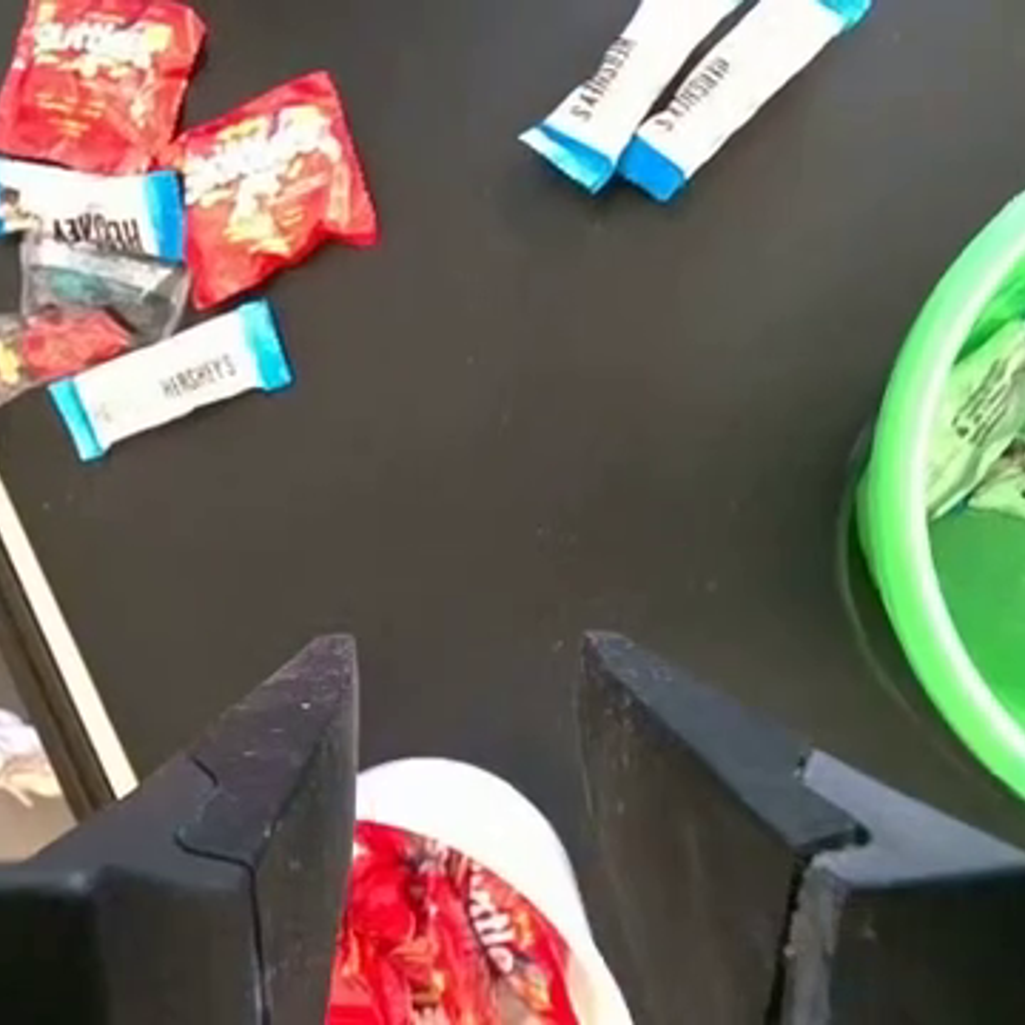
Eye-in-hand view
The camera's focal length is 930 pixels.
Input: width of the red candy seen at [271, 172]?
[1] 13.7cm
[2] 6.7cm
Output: [2] 6.7cm
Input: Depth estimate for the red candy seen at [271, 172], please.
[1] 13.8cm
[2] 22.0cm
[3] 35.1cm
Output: [3] 35.1cm
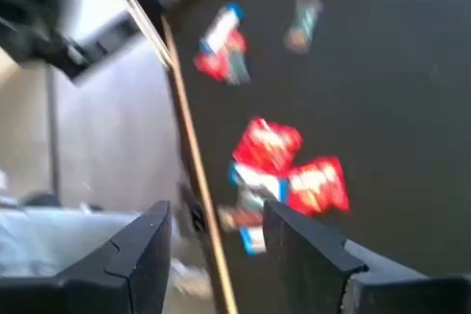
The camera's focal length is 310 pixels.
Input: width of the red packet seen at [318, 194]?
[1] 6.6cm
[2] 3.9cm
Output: [1] 6.6cm
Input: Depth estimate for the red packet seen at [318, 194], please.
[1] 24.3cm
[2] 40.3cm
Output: [2] 40.3cm
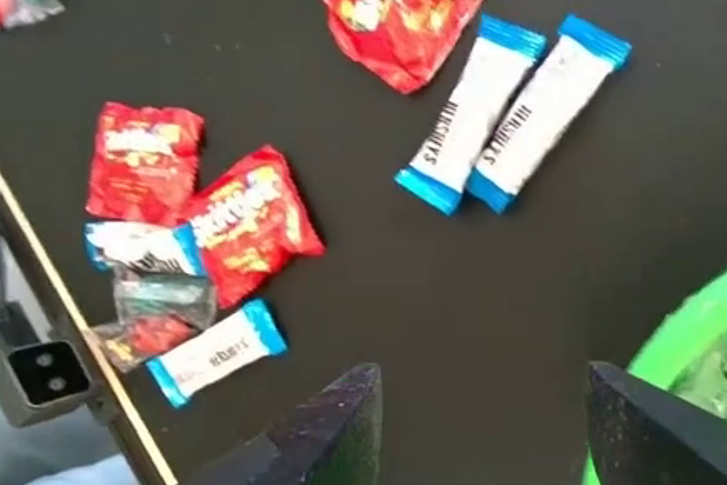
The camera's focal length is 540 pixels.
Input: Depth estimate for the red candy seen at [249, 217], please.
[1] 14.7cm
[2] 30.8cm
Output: [2] 30.8cm
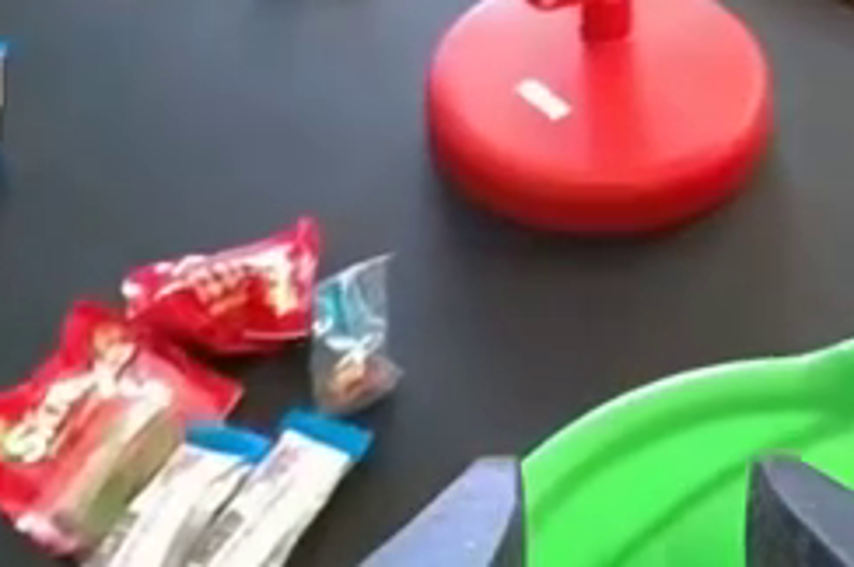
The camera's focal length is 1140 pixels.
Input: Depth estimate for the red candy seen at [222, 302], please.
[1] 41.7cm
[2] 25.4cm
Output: [1] 41.7cm
